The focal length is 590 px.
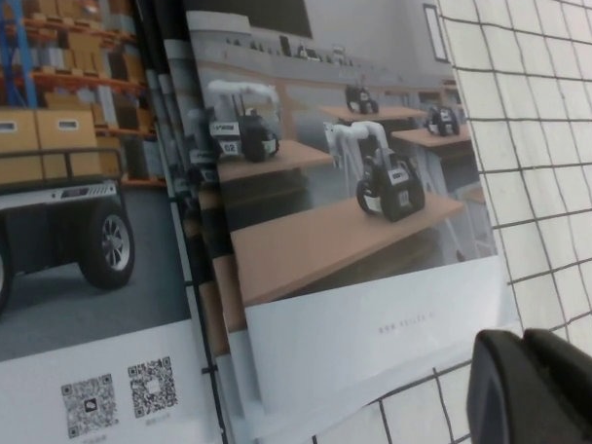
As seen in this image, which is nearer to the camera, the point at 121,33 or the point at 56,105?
the point at 56,105

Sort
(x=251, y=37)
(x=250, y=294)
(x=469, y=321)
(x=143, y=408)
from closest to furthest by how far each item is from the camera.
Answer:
1. (x=143, y=408)
2. (x=250, y=294)
3. (x=251, y=37)
4. (x=469, y=321)

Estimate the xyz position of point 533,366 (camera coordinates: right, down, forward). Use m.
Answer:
(0.038, 0.023, 0.095)

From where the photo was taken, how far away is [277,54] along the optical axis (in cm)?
31.2

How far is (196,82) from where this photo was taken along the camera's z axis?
0.916 feet

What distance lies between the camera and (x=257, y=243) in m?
0.269

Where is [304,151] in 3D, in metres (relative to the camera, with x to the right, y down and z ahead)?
(0.004, -0.037, 0.305)

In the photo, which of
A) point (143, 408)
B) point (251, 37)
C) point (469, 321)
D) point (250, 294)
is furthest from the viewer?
point (469, 321)

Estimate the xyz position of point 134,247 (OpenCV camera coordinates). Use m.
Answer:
(-0.067, 0.011, 0.246)

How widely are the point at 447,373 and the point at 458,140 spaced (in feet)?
0.520

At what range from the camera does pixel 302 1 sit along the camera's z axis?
0.339 metres

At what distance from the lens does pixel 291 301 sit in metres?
0.281

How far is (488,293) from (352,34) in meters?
0.186

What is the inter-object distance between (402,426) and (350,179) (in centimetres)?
13.9

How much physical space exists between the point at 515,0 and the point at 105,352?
1.501 ft

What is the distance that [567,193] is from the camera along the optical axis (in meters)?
0.488

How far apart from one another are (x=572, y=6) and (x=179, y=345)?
1.724 feet

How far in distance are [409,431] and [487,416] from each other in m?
0.241

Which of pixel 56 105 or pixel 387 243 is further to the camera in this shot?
pixel 387 243

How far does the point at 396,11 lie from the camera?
40.1cm

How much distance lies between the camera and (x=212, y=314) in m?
0.264

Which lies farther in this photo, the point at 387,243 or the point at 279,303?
the point at 387,243

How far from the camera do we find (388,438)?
316 millimetres
